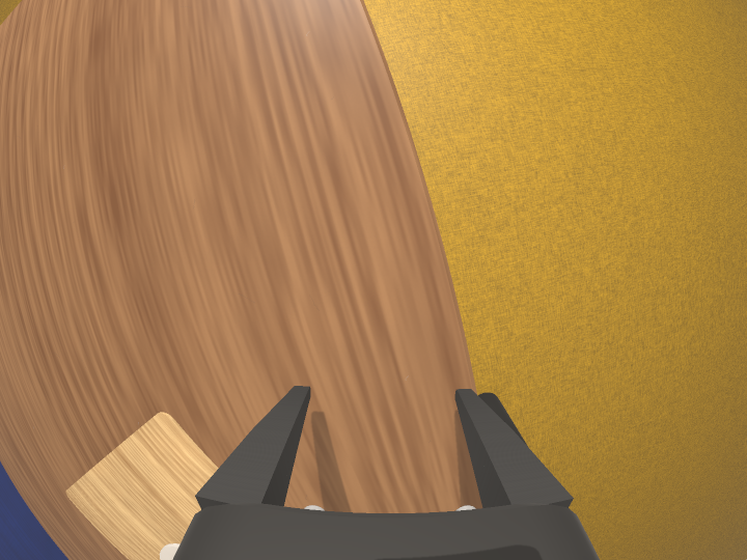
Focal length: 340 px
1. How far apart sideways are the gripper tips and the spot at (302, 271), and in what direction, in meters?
0.037 meters left
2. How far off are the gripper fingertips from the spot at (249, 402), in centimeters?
7.3 centimeters
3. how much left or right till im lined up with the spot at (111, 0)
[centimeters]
18.9 centimeters left
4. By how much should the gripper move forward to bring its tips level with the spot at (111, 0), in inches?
1.7 inches
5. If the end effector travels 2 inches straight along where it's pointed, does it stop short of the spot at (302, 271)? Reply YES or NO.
NO
